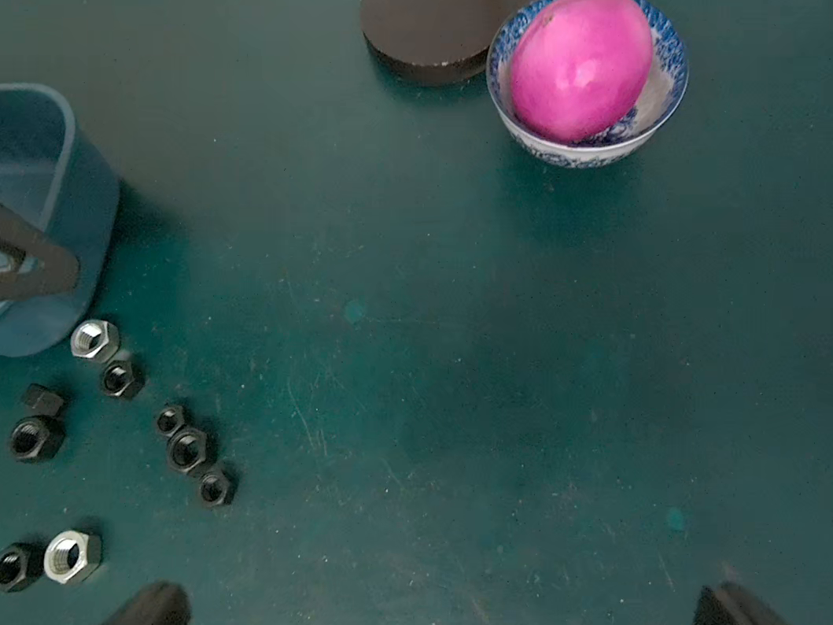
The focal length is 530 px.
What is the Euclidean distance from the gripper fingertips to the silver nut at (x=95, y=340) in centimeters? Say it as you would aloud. Thirty-three centimetres
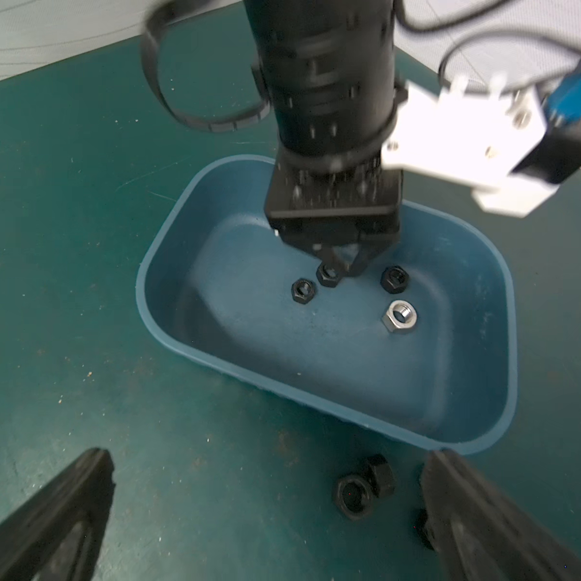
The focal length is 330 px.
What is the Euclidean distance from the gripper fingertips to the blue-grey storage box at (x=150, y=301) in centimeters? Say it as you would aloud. Fifteen centimetres
